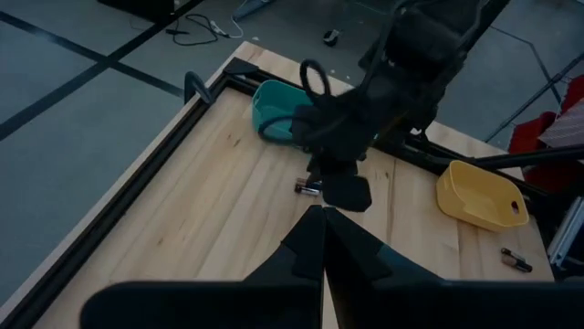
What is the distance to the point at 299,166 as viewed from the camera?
21.44 inches

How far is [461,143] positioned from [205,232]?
63.5cm

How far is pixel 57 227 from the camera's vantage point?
113.2 centimetres

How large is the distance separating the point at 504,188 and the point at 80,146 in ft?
5.33

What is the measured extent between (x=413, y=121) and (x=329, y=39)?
2.19m

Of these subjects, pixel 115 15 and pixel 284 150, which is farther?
pixel 115 15

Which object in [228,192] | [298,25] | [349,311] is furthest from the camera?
[298,25]

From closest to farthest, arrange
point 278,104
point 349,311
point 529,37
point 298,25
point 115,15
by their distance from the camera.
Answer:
point 349,311
point 278,104
point 115,15
point 298,25
point 529,37

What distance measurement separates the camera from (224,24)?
7.644 feet

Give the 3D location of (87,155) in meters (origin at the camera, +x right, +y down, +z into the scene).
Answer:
(-0.951, -0.055, 1.345)

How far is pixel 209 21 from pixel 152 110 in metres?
1.08

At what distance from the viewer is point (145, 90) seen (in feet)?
5.53

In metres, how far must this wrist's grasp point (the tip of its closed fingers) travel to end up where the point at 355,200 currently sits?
0.26

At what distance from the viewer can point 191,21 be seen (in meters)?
2.23

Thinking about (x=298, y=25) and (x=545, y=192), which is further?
(x=298, y=25)

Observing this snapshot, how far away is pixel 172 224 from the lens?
0.42 meters

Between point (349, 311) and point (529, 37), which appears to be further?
point (529, 37)

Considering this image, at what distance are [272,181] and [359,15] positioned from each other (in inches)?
123.94

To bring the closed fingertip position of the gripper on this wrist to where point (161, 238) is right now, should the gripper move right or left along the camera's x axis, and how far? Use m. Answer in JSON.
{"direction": "left", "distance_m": 0.192}

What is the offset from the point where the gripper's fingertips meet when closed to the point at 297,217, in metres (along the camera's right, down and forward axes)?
(-0.004, 0.062, 0.370)

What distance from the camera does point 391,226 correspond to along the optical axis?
0.52m

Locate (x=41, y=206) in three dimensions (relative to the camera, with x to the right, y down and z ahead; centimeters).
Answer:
(-100.6, 15.6, 116.3)

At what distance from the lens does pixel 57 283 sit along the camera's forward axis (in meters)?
0.33

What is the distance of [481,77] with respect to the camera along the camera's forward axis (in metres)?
2.75

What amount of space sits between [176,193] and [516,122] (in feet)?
8.39

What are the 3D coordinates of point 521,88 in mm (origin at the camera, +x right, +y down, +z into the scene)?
(2185, -763, 2807)

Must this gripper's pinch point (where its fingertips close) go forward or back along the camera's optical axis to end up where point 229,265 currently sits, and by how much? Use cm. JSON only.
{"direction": "forward", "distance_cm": 29.6}
